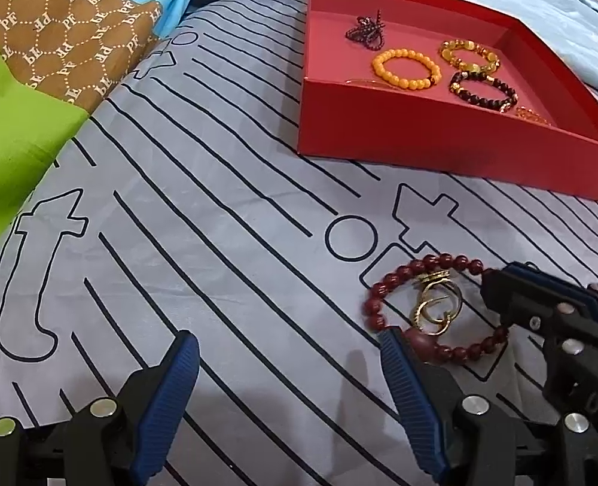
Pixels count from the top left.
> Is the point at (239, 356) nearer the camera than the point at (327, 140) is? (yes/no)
yes
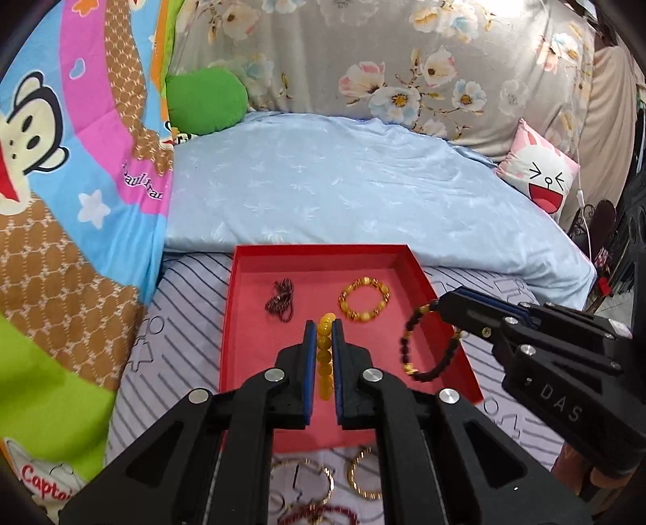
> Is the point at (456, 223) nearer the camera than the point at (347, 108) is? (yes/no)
yes
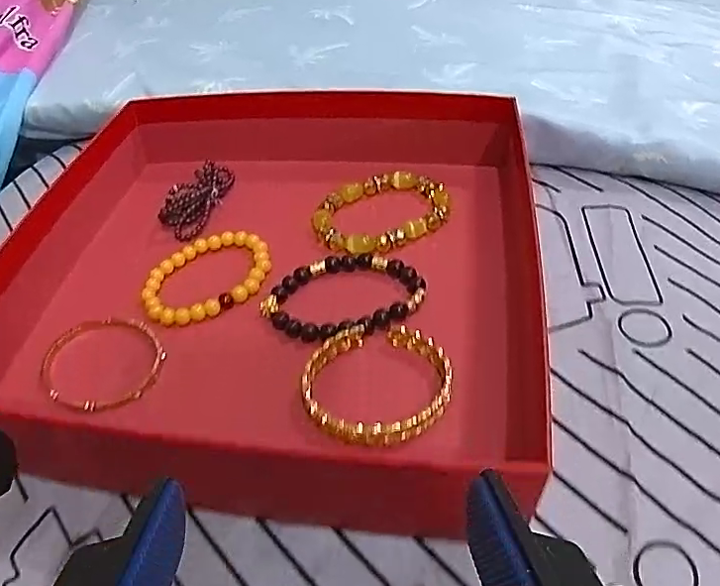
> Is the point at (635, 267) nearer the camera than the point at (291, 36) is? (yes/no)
yes
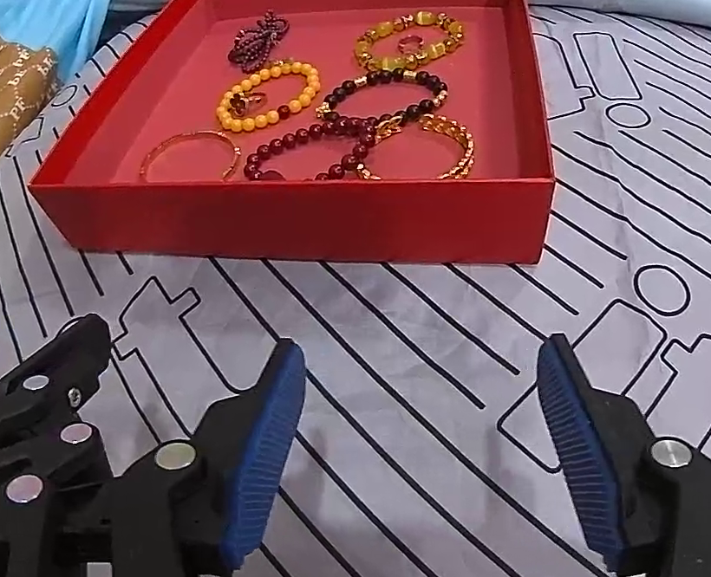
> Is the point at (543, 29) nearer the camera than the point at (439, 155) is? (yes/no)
no
